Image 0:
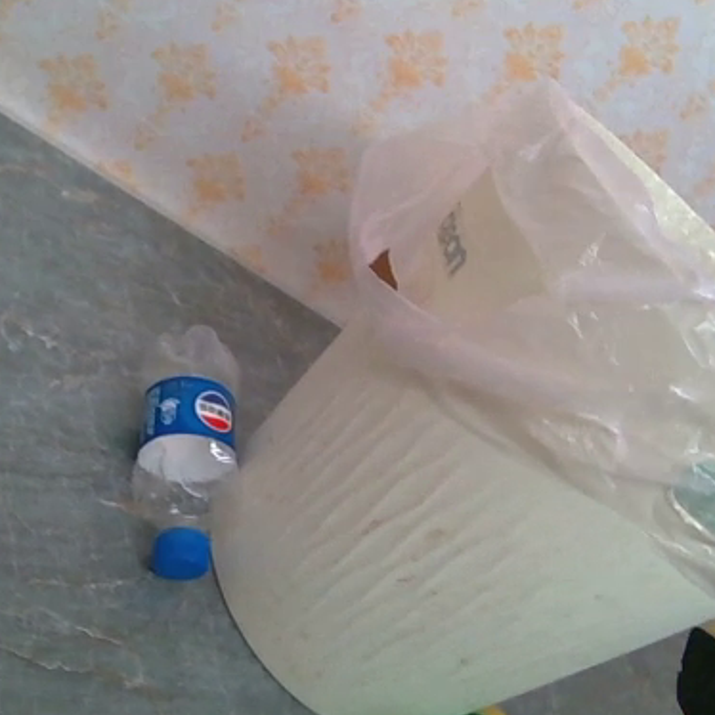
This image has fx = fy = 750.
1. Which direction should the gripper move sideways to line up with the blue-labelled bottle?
Left
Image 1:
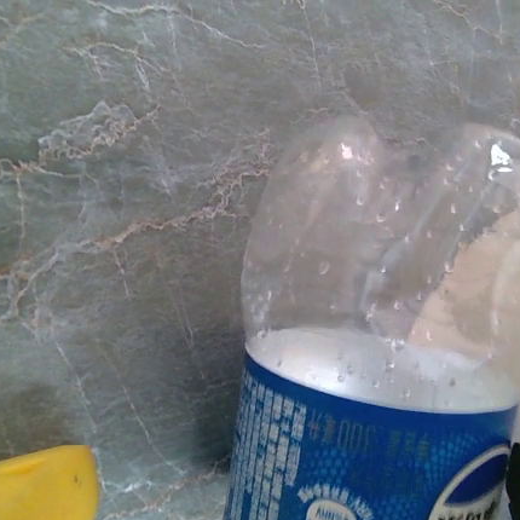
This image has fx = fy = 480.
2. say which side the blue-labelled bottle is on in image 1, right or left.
Right
